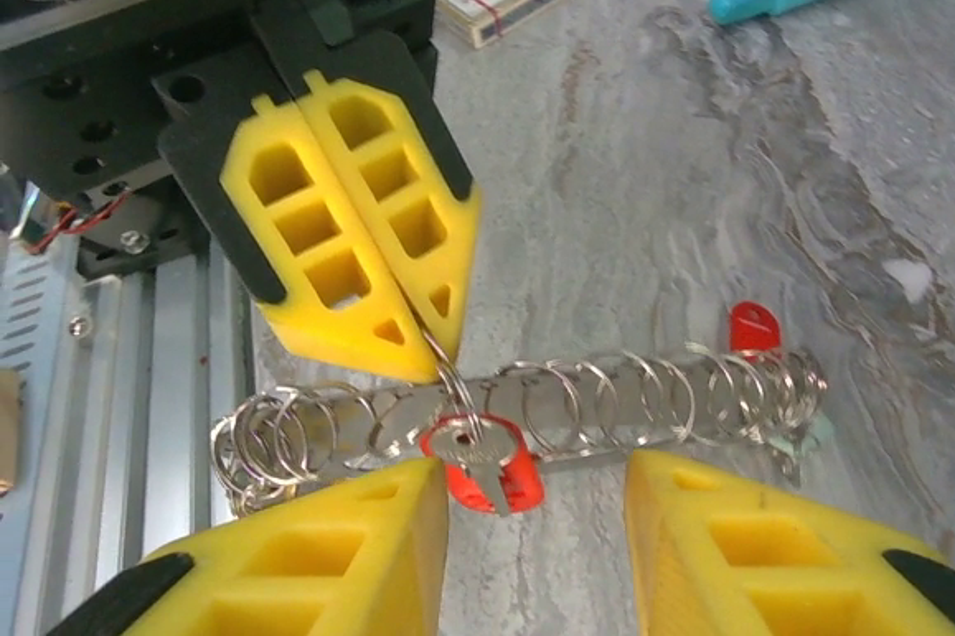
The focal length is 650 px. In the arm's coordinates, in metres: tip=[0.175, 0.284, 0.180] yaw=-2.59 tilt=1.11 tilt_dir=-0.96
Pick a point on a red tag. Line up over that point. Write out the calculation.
Red tag: pixel (752, 323)
Going straight down, the gripper lands at: (593, 629)
Error right in the image: about 0.077 m
Error up in the image: about 0.111 m
Image right, in the arm's axes = (cos(yaw), sin(yaw)) = (cos(-2.59), sin(-2.59)) = (-0.852, -0.524)
Image up, in the arm's axes = (-sin(yaw), cos(yaw)) = (0.524, -0.852)
Move = error right * image right + error up * image up = 0.077 * (-0.852, -0.524) + 0.111 * (0.524, -0.852) = (-0.007, -0.135) m
Target = tip + move = (0.175, 0.284) + (-0.007, -0.135) = (0.168, 0.149) m
Distance to move = sqrt((-0.007)^2 + (-0.135)^2) = 0.135 m
Lined up already (within 0.02 m)? 0.135 >= 0.02, so no
